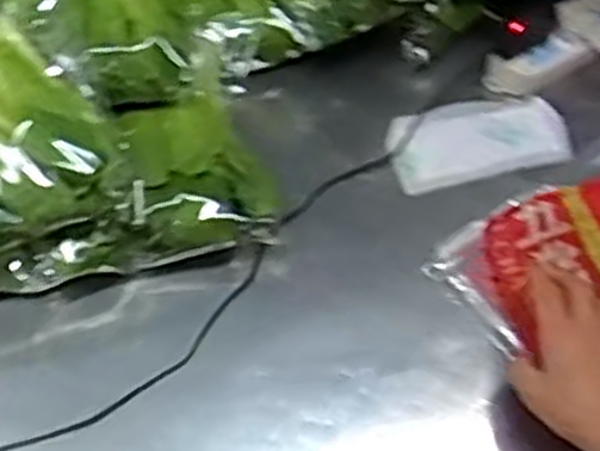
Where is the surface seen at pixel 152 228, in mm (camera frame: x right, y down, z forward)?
(-113, 2, 719)

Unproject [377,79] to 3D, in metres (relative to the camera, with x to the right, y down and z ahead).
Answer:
(0.073, -0.138, 0.913)

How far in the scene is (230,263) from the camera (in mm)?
774

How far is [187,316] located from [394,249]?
178 millimetres

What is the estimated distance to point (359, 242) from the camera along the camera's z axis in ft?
2.563

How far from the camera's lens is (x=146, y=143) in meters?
0.759

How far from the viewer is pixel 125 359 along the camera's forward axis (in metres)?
0.709

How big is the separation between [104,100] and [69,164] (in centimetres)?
8.4

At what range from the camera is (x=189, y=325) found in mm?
731

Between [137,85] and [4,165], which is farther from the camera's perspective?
[137,85]

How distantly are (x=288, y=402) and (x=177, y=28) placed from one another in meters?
0.329

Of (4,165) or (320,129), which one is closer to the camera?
(4,165)

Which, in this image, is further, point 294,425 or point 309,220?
point 309,220

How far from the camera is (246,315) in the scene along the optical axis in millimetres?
732

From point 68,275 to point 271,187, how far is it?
7.08 inches

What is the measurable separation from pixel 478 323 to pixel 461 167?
14.6 centimetres

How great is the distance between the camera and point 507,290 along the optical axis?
74.2 centimetres

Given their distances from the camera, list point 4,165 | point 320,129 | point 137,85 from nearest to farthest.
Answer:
1. point 4,165
2. point 137,85
3. point 320,129

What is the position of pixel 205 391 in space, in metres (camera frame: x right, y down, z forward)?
(-0.070, 0.124, 0.696)

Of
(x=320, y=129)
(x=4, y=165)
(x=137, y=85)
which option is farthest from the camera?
(x=320, y=129)

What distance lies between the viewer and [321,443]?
683 millimetres

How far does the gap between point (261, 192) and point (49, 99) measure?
181 millimetres

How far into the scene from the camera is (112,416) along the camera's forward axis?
2.245ft
